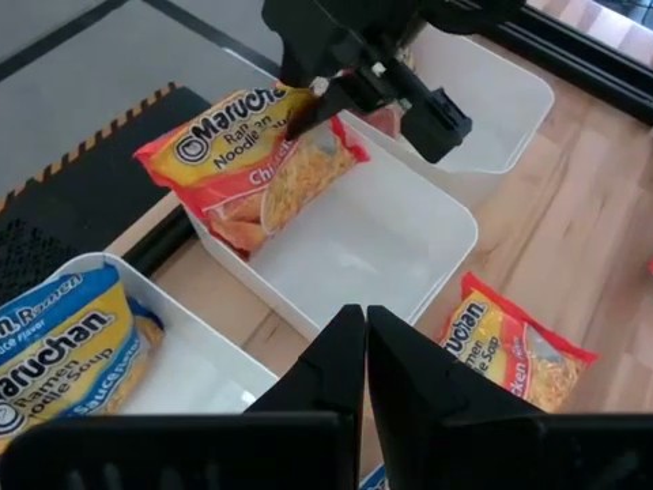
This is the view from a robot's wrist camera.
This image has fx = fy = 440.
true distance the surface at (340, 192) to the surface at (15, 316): 10.8 in
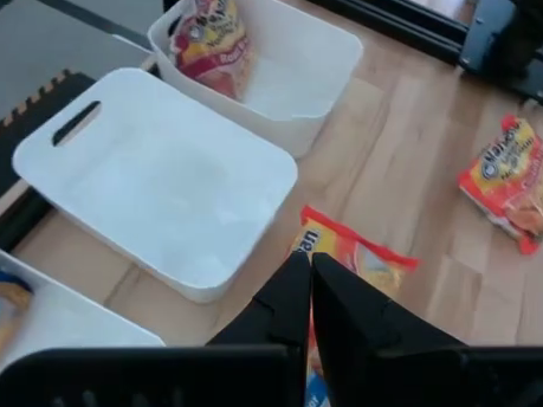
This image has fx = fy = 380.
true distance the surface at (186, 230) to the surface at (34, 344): 6.0 in
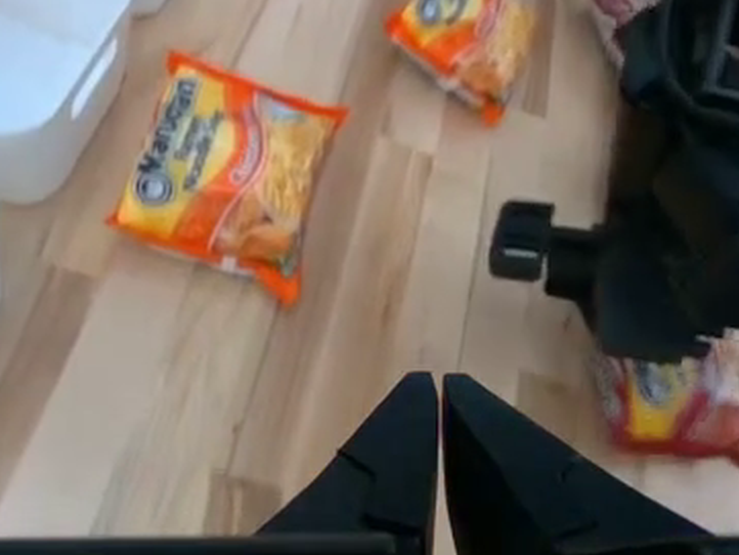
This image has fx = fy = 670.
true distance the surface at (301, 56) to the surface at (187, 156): 6.4 in
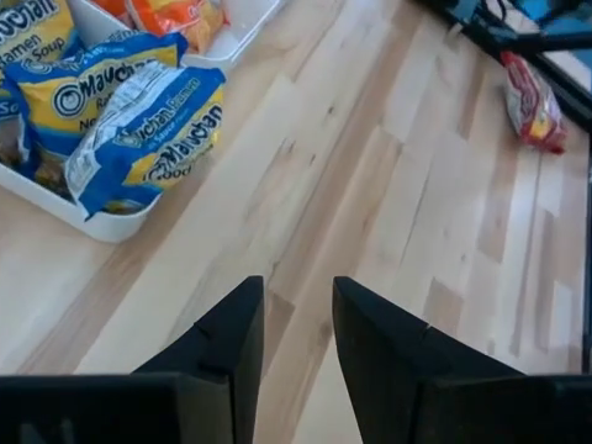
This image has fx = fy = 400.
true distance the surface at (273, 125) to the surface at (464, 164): 11.0 in
